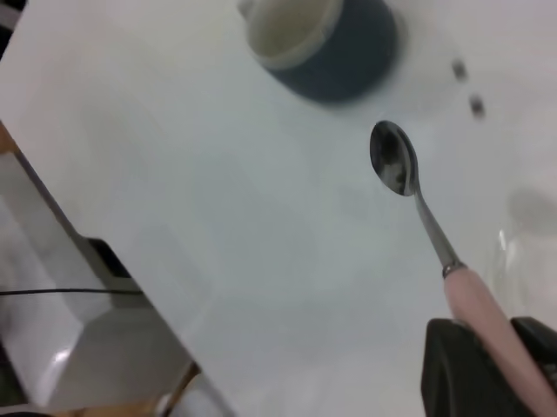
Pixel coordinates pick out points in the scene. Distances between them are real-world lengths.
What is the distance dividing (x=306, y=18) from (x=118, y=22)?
386mm

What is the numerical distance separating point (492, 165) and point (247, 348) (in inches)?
9.45

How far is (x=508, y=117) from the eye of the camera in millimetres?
346

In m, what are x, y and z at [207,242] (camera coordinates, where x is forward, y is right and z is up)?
(0.496, -0.062, -0.028)

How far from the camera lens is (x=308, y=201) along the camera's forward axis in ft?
1.417

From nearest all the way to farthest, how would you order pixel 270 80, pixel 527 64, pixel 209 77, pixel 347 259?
1. pixel 527 64
2. pixel 347 259
3. pixel 270 80
4. pixel 209 77

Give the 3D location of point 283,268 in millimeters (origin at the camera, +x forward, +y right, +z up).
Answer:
(436, 8, -46)

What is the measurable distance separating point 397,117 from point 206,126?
0.205 meters

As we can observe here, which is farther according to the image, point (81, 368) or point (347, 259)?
point (81, 368)

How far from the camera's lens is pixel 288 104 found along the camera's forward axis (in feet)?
1.524

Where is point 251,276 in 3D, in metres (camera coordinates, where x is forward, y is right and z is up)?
(0.456, -0.020, -0.055)

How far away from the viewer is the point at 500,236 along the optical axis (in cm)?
33.4

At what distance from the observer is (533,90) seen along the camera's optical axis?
1.116 feet

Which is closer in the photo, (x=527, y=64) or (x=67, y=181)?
(x=527, y=64)

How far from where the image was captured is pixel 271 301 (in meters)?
0.437

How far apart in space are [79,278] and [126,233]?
45.4 centimetres

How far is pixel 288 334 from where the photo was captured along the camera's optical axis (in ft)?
1.382

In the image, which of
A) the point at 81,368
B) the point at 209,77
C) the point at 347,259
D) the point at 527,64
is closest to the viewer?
the point at 527,64

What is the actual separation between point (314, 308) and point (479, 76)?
205 mm

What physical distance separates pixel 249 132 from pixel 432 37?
178mm

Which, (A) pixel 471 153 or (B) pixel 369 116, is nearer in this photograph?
(A) pixel 471 153

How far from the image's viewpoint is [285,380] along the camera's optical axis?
41.6cm

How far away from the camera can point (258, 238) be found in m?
0.458
